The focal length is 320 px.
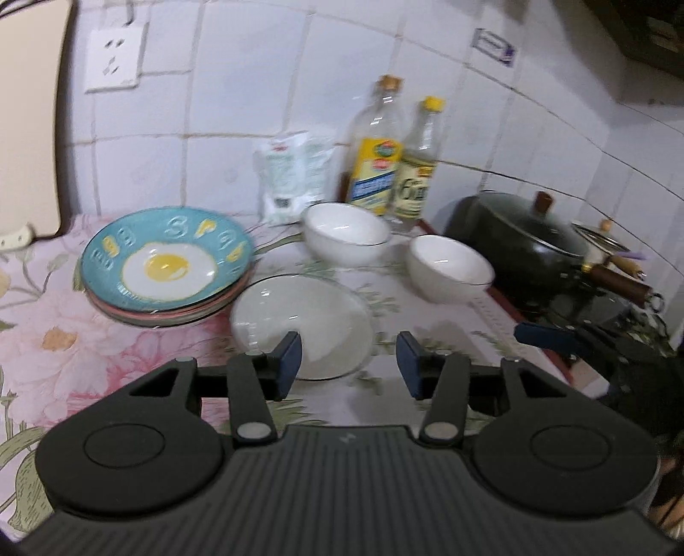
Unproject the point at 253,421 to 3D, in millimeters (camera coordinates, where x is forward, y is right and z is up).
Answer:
(64, -21, -35)

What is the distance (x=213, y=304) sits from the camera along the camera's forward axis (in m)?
0.269

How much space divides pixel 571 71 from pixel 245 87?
79.1 centimetres

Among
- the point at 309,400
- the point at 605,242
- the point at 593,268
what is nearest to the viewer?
the point at 309,400

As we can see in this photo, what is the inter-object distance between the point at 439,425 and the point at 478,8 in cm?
65.6

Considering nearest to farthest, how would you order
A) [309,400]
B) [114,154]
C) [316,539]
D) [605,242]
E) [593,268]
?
[316,539] < [309,400] < [114,154] < [593,268] < [605,242]

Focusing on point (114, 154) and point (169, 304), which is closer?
point (169, 304)

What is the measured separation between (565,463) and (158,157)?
516mm

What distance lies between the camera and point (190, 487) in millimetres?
41

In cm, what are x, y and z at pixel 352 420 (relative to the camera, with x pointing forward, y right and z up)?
(24.7, 0.5, -12.8)

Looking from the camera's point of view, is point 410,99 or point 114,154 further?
point 410,99

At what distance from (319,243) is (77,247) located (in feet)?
1.129

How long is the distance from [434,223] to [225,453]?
2.239 feet

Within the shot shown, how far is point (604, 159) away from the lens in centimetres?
81.0

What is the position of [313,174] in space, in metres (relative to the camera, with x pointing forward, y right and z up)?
(0.476, -0.049, 0.141)

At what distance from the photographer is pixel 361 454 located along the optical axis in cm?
5.4

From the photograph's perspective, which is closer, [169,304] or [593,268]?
[169,304]

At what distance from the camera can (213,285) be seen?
313mm

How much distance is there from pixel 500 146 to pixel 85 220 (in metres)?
0.818

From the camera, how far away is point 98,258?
27.6 cm

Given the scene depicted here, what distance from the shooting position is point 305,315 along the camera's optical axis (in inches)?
11.33

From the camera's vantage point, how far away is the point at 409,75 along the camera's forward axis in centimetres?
46.2

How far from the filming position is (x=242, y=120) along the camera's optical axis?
417 millimetres
